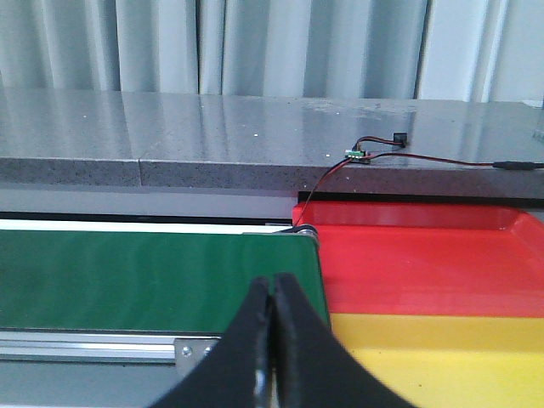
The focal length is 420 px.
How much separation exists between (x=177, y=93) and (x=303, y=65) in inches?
13.50

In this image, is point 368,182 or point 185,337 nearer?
point 185,337

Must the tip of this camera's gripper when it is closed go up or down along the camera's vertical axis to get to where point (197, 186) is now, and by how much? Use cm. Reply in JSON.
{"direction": "up", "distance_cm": 4.3}

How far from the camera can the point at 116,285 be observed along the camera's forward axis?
347 millimetres

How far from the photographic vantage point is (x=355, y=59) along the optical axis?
111.6 centimetres

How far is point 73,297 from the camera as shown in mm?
331

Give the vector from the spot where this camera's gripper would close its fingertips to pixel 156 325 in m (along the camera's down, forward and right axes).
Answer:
(0.062, 0.186, -0.084)

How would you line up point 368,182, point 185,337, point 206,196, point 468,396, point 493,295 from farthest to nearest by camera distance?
point 206,196
point 368,182
point 493,295
point 468,396
point 185,337

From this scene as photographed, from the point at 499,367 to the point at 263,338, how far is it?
0.357 meters

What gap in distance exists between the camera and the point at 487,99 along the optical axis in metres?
1.126

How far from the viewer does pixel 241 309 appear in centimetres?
9.3

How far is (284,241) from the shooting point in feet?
1.367

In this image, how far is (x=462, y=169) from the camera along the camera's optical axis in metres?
0.558

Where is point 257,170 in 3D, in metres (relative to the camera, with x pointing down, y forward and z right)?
(-0.033, 0.573, -0.016)

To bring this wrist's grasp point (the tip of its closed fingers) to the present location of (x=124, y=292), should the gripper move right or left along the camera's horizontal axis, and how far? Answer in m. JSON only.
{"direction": "left", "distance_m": 0.119}

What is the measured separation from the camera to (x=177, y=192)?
609 mm

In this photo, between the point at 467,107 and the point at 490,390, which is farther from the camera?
the point at 467,107

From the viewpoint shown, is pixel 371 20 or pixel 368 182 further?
pixel 371 20

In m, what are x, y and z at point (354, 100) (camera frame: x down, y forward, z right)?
(-0.248, 1.111, 0.224)

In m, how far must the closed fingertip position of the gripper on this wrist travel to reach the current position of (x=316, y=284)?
0.241

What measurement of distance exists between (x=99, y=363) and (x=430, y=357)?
0.931 ft

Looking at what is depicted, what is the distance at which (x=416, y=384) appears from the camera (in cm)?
33.7

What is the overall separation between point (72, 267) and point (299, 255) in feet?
0.668

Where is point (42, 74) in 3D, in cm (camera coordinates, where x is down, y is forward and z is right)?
(-32.8, 115.6, -62.1)

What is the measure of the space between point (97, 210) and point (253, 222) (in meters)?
0.234

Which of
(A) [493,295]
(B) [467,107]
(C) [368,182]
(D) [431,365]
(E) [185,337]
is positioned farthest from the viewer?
(B) [467,107]

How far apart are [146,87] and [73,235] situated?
0.809m
